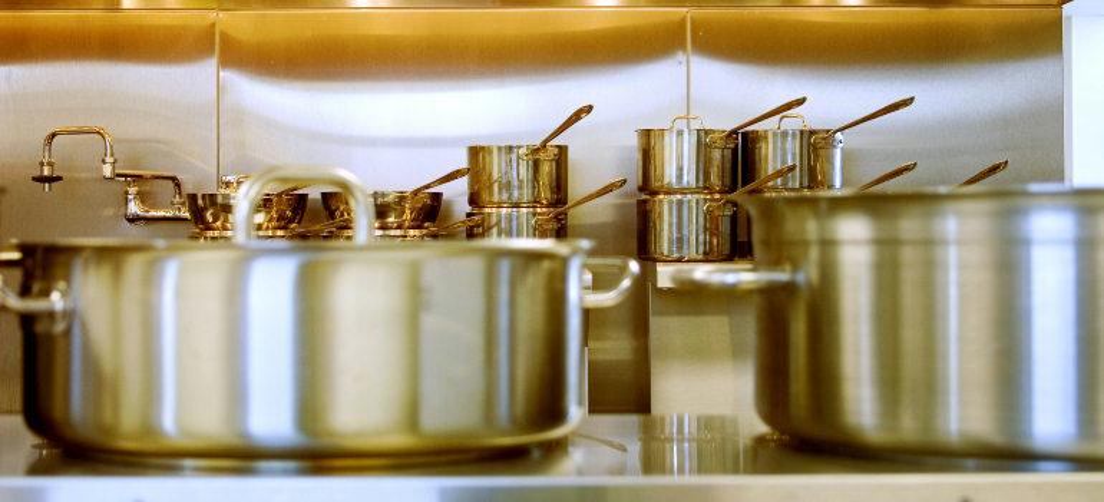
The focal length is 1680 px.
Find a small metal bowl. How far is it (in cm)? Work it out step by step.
Pixel: (263, 217)
Endpoints: (188, 212), (306, 211)
Span in the image = sqrt((306 - 188)**2 + (212 - 211)**2) = 118 px
Physical span ~ 24.0 cm
Distance = focal length * physical span / span in the image = 1680 * 24.0 / 118 = 341.7 cm
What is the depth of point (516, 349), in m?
1.918
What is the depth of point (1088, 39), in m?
4.365
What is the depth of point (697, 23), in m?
3.827
